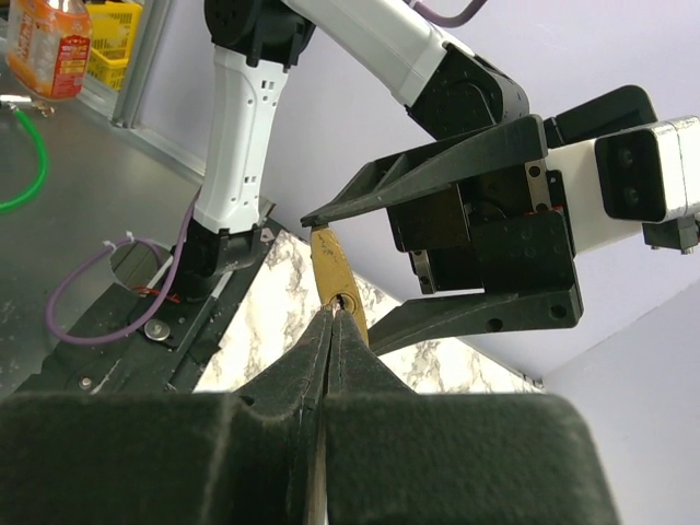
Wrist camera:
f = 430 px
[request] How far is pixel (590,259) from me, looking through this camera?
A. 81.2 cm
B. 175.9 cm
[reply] A
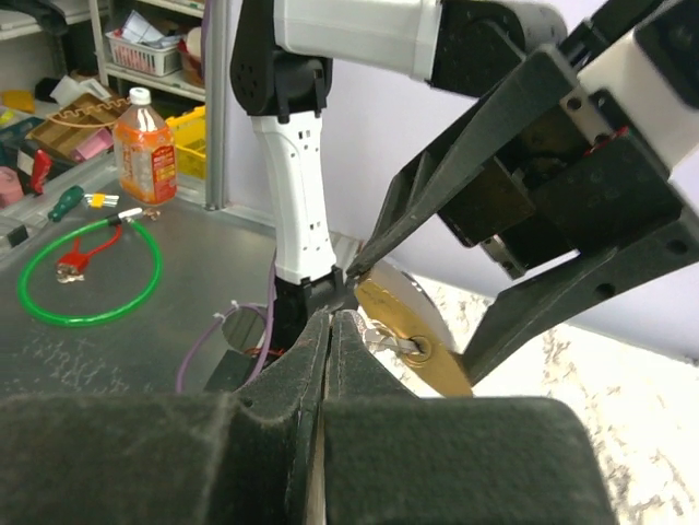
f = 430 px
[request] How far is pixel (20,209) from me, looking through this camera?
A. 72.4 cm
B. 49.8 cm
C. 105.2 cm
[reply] A
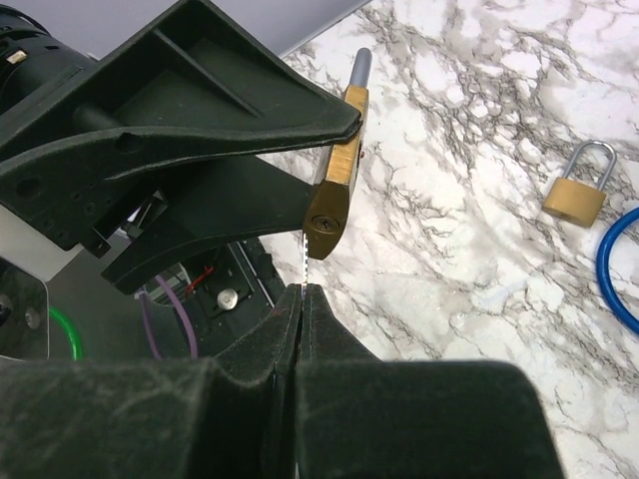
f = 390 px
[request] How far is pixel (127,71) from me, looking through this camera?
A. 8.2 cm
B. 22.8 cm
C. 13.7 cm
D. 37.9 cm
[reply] C
